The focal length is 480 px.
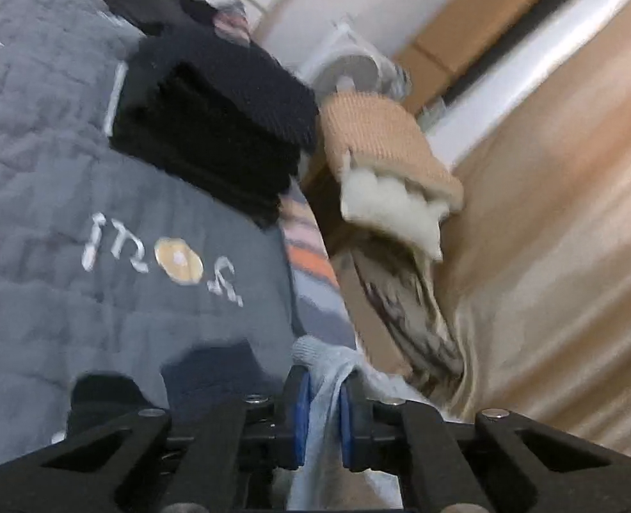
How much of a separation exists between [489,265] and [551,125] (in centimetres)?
44.2

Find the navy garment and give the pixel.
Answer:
(210, 364)

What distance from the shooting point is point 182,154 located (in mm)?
550

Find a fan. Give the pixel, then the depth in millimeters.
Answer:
[351,70], 1451 millimeters

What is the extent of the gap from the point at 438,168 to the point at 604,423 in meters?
0.84

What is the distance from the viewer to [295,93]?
58.3 cm

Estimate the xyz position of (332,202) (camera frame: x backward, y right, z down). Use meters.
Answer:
(-1.354, 0.048, -0.153)

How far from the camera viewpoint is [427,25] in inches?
66.39

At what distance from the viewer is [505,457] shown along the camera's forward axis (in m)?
0.07

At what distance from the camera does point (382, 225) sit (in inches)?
47.32

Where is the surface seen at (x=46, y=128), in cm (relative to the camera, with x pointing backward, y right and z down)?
(-44.1, -28.9, -13.7)

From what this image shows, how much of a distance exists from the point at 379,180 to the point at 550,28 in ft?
2.74

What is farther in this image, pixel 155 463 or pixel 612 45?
pixel 612 45

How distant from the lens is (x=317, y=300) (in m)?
0.59

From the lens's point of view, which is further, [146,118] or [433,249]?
[433,249]

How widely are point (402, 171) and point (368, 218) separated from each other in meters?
0.17

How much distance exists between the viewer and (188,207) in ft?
1.74

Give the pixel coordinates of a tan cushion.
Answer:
[390, 146]

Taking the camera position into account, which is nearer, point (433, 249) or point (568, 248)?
point (568, 248)

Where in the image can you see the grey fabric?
[323, 371]

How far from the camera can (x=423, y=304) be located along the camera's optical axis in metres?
1.27
